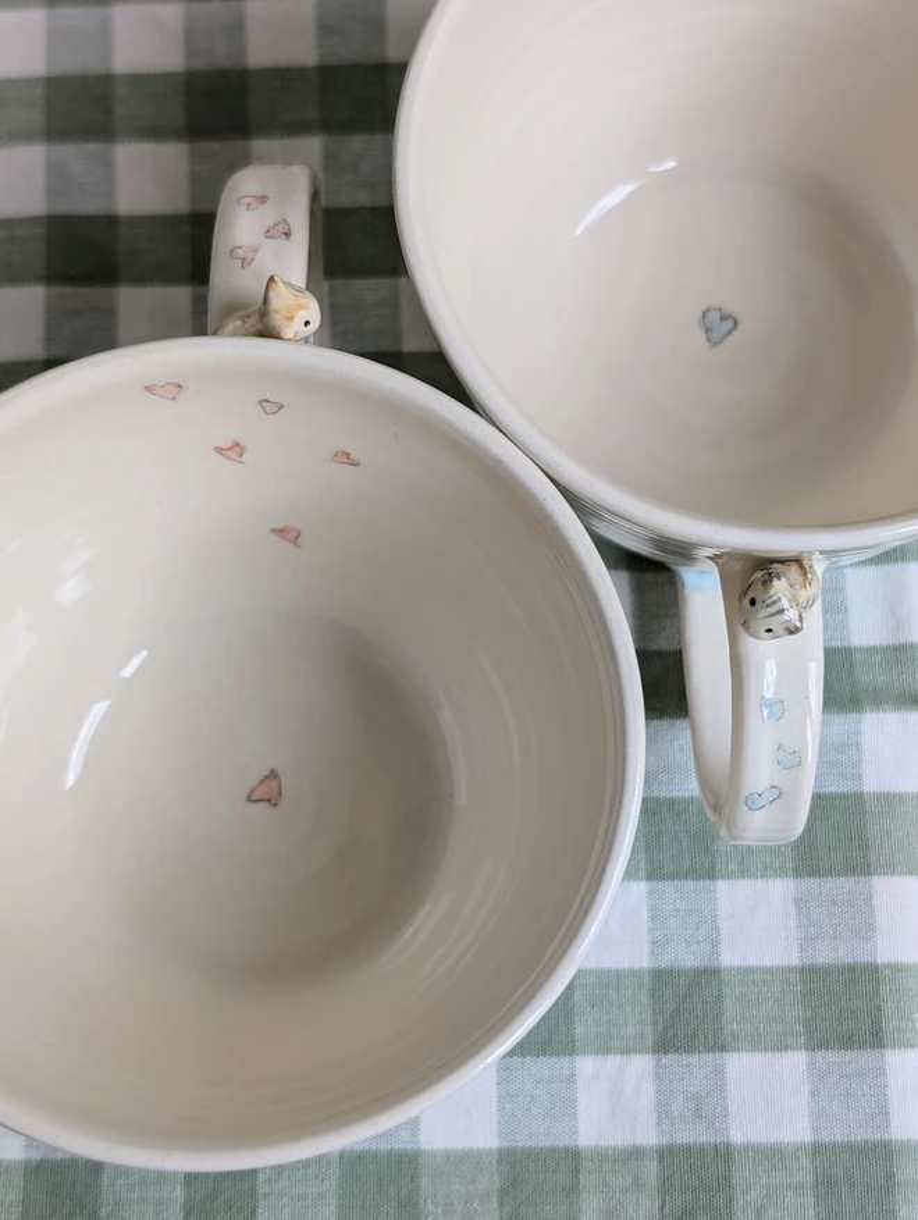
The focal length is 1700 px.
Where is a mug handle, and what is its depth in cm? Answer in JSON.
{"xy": [750, 703], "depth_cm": 29.1}
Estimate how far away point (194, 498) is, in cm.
33.1
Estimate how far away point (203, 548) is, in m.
0.342
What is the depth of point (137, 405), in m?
0.302
